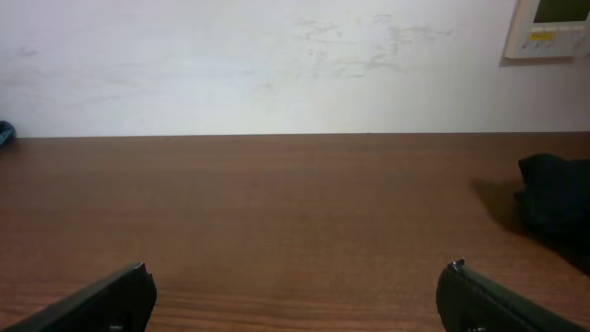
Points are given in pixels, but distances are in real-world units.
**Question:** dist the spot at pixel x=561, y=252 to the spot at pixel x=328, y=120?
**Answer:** approx. 40.6 centimetres

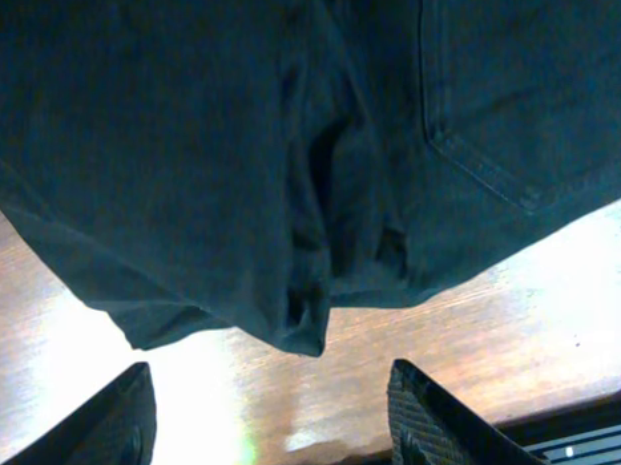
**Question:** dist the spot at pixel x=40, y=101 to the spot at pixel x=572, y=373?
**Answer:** approx. 40.7 centimetres

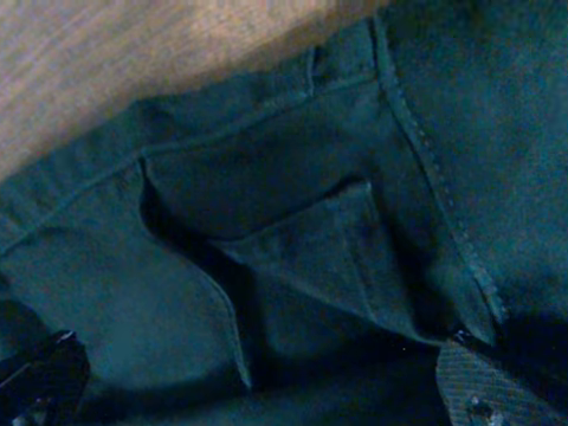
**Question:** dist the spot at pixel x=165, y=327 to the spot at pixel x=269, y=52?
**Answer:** approx. 9.8 centimetres

